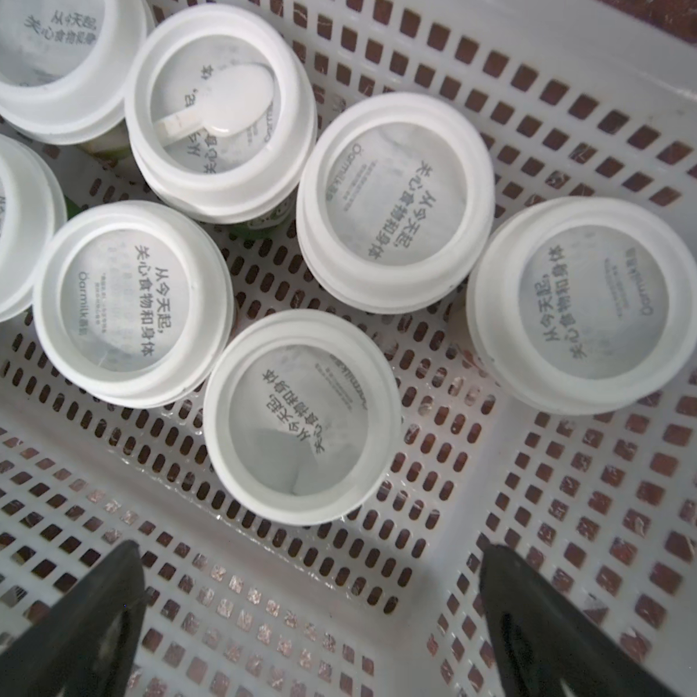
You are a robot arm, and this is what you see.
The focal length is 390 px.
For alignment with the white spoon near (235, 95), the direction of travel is left.
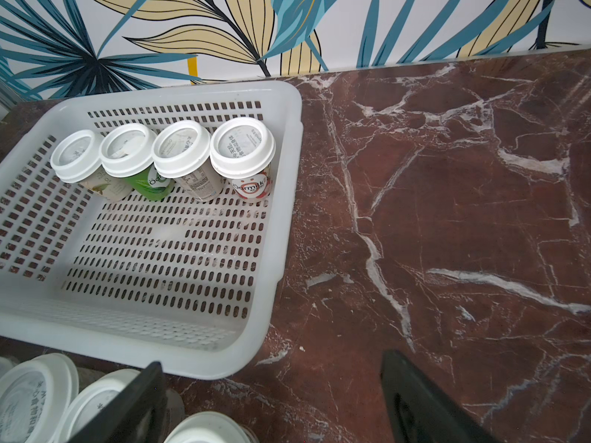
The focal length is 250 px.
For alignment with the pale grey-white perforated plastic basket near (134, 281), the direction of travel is left.
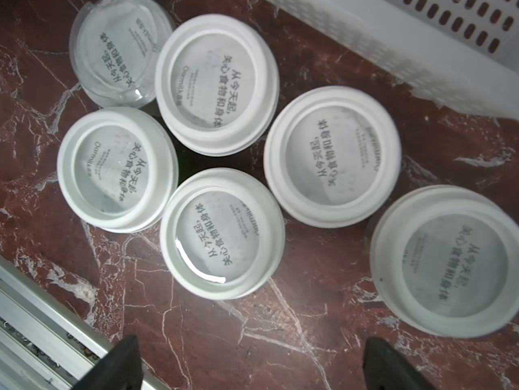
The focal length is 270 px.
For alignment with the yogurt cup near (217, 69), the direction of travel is left.
